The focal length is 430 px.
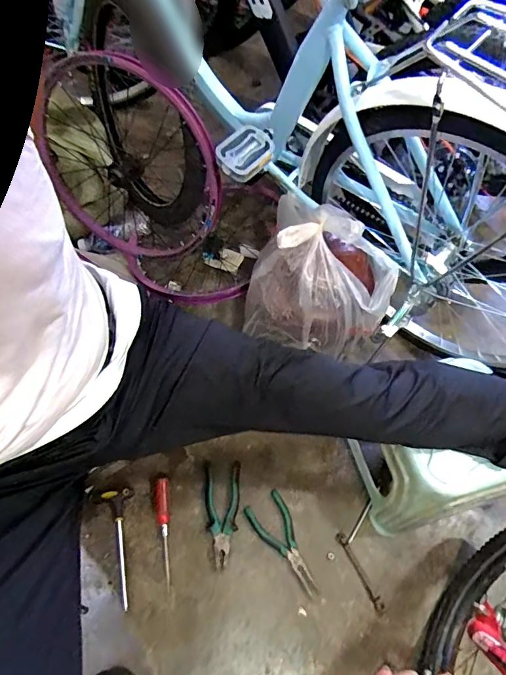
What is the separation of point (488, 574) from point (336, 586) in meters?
0.27

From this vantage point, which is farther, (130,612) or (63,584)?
(130,612)

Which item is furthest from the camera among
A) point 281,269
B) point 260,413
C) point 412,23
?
point 412,23

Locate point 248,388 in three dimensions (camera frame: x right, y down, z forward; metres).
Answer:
(-0.006, 0.072, 0.610)

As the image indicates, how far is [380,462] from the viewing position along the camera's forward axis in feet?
3.15

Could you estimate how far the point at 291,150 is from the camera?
924mm

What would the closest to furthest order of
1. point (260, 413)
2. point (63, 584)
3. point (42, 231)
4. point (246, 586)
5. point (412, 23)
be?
point (42, 231) < point (63, 584) < point (260, 413) < point (246, 586) < point (412, 23)

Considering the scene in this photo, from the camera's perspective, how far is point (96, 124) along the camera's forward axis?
104.1 centimetres

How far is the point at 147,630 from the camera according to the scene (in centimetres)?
76.9

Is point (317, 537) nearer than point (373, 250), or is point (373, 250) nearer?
point (373, 250)

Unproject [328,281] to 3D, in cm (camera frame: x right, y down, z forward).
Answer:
(12.5, -9.2, 71.4)

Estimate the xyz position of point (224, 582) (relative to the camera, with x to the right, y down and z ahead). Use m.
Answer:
(-0.053, 0.453, 0.801)

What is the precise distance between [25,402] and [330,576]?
68.8 cm

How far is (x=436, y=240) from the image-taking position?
2.619 ft

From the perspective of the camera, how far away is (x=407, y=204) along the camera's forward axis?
810 mm

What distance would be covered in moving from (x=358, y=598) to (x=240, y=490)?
11.33 inches

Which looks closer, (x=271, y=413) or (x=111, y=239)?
(x=271, y=413)

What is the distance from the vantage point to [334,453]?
36.38 inches

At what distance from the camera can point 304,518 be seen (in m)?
0.85

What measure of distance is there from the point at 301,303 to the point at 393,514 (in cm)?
42.0

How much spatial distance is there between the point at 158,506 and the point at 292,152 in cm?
76.1

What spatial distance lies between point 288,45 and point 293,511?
94.9 cm

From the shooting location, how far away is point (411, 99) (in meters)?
0.57
